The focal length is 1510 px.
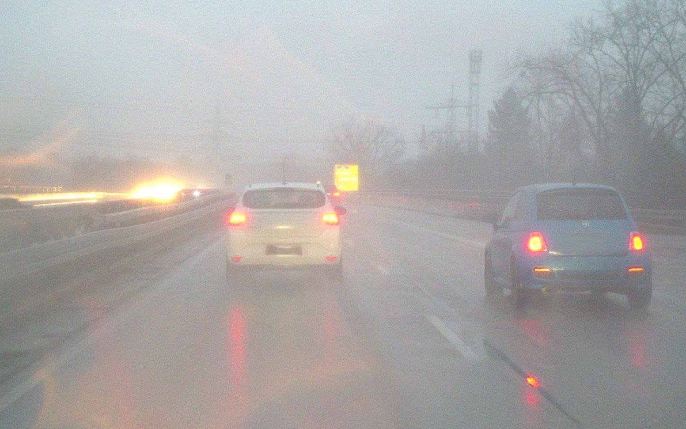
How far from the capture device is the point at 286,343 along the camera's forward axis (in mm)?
20900

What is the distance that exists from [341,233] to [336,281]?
66 centimetres

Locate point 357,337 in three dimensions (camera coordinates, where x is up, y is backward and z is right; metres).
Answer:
(-1.68, -20.90, 0.20)

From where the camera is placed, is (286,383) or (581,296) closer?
(581,296)

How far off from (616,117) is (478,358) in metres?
3.03

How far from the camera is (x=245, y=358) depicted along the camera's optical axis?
68.3 feet

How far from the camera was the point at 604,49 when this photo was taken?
1671 centimetres

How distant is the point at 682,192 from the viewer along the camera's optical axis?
659 inches

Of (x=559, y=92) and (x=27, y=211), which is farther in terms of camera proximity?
(x=27, y=211)

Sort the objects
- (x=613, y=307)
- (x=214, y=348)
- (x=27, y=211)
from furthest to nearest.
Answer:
(x=27, y=211) > (x=214, y=348) > (x=613, y=307)

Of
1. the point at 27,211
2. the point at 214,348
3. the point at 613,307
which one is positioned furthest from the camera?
the point at 27,211

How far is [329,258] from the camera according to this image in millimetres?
21023

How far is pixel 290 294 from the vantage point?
20949 mm

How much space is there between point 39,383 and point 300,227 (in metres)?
9.88

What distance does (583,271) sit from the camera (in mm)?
16610

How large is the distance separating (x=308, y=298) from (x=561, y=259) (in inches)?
203

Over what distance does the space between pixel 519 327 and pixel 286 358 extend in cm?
508

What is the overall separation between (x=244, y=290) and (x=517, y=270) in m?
5.37

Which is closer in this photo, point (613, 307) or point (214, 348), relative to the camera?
point (613, 307)

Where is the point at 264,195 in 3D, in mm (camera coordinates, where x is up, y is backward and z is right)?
(268, -21045, -1088)

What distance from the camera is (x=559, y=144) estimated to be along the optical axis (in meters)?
16.7

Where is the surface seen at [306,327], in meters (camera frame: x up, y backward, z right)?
(-1.55, -20.96, -0.50)

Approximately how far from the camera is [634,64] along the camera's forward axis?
16.7m
